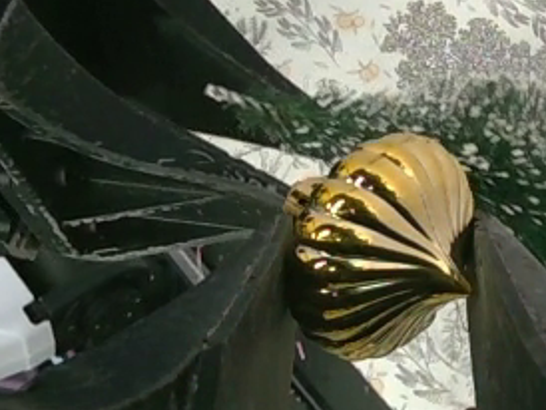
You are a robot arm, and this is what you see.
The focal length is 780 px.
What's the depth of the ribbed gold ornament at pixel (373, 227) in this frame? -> Estimated at 13.5 cm.
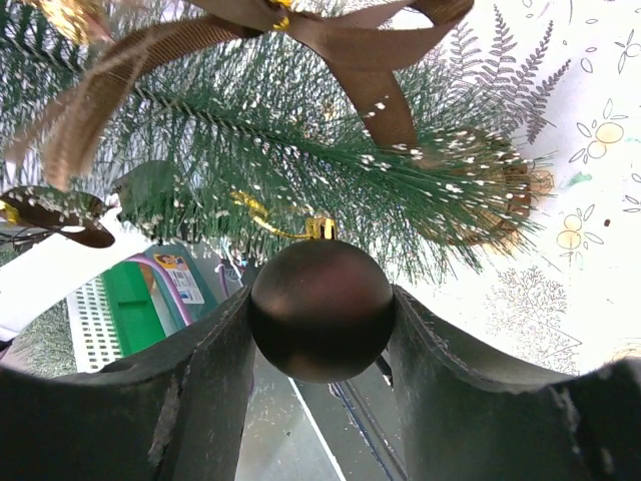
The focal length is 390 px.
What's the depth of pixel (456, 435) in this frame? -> Estimated at 6.7 cm.
